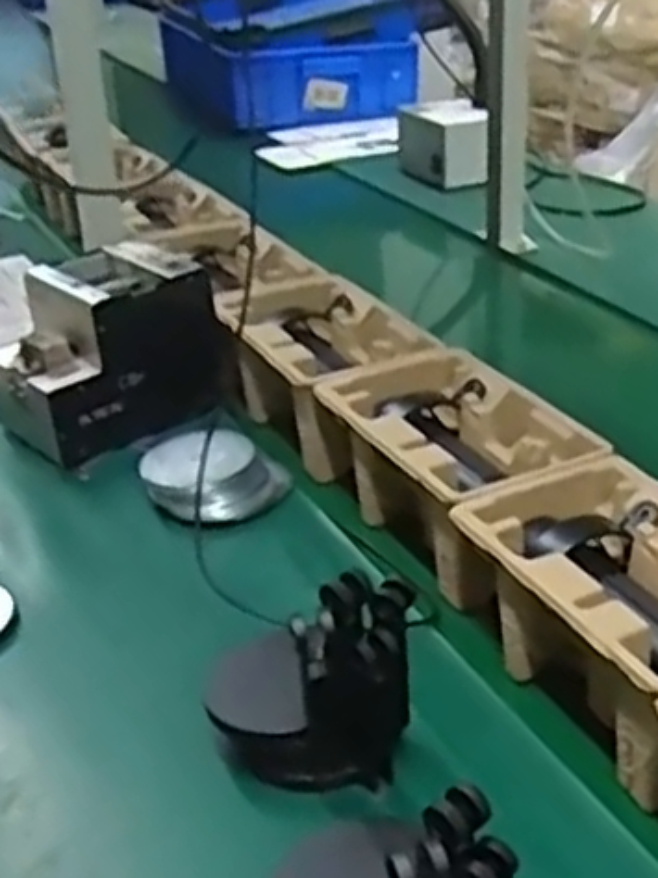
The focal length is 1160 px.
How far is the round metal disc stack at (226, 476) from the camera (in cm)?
100.5
